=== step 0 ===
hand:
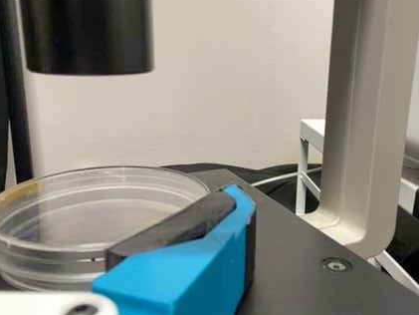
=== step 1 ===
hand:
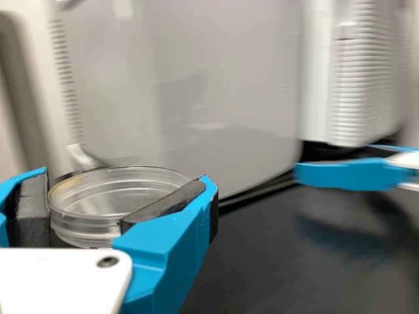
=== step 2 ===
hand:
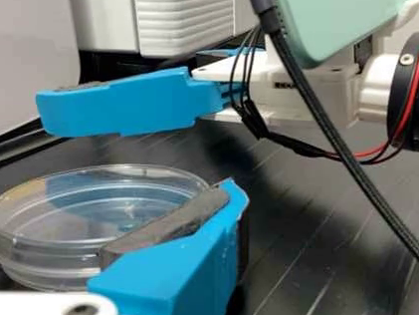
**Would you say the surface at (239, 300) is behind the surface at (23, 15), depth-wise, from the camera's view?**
Nope.

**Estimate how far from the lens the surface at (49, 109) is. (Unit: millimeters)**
251 millimeters.

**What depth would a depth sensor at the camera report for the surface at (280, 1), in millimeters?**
134 millimeters.

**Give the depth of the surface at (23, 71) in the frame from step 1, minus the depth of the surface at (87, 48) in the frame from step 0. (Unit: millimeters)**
146 millimeters.

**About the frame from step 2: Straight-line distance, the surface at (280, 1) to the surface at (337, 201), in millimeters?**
133 millimeters.

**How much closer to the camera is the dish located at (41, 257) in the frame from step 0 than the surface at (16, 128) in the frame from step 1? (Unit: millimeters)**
154 millimeters.

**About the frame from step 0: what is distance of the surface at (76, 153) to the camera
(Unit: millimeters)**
924 millimeters.

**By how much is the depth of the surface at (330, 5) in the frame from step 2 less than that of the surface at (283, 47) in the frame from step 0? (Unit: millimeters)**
757 millimeters.

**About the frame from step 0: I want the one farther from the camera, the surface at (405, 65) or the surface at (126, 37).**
The surface at (405, 65).

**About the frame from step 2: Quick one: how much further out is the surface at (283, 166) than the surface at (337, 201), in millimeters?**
39 millimeters.

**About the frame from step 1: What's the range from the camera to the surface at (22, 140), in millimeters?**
311 millimeters.

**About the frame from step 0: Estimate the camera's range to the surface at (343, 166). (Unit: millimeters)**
238 millimeters.

